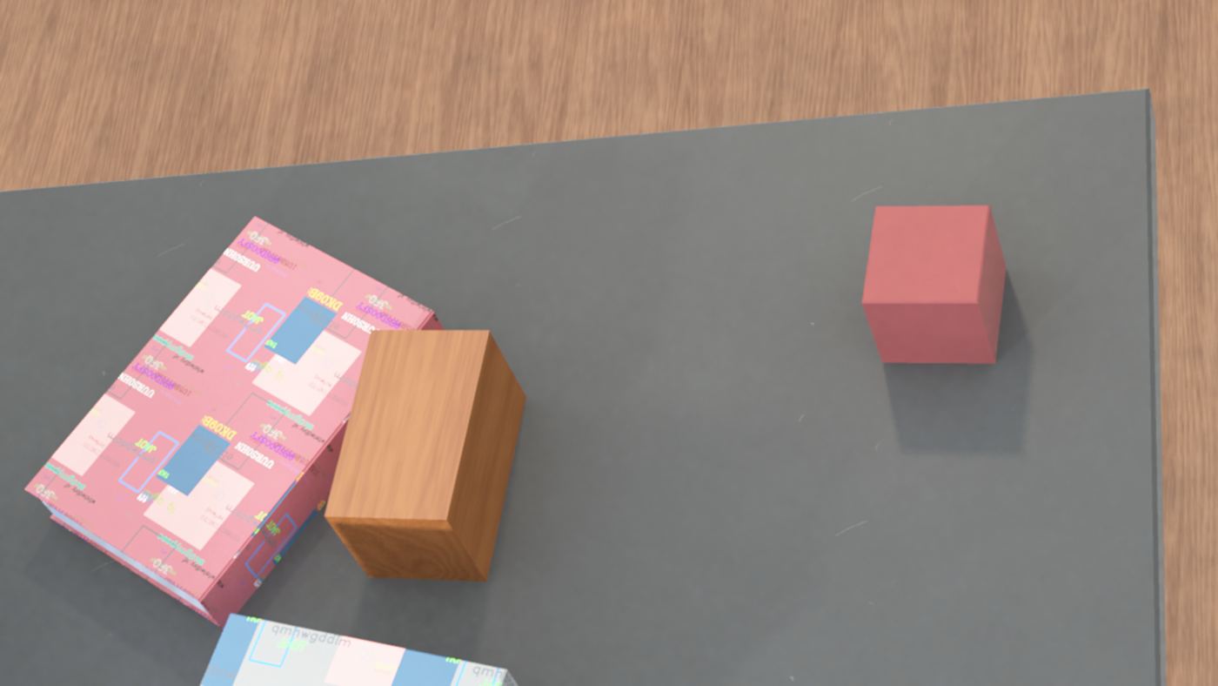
Of the spot at pixel (1209, 156) and the book at (226, 422), the shallower in depth is the book at (226, 422).
From where the picture was taken, the block at (427, 455) is about 1.22 meters away.
Looking at the cube at (934, 284) and the spot at pixel (257, 155), the camera sits closer to the cube at (934, 284).
The spot at pixel (262, 373) lies at roughly 1.31 meters from the camera.
The estimated distance from the cube at (934, 284) to the book at (226, 422) is 0.34 meters.
The spot at pixel (967, 395) sits 1.23 meters from the camera.
